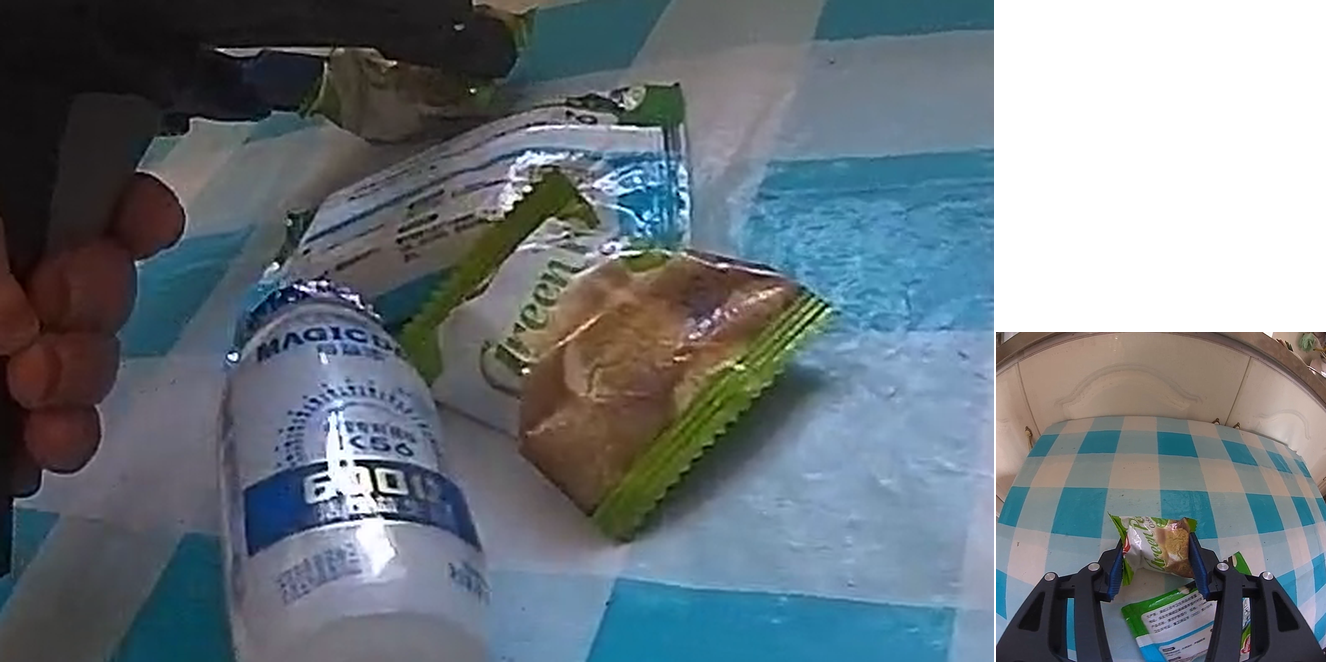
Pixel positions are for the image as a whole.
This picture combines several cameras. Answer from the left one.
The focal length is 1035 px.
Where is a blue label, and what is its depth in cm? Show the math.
Pixel: (396, 492)
Edges: (242, 509), (464, 500)
Apparent span = √((464 − 242)² + (509 − 500)²) = 222 px
True span ≈ 3.4 cm
Distance = focal length × true span / apparent span = 1035 × 3.4 / 222 = 15.9 cm
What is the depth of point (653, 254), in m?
0.193
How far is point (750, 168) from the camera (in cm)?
23.5
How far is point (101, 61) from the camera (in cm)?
18.1
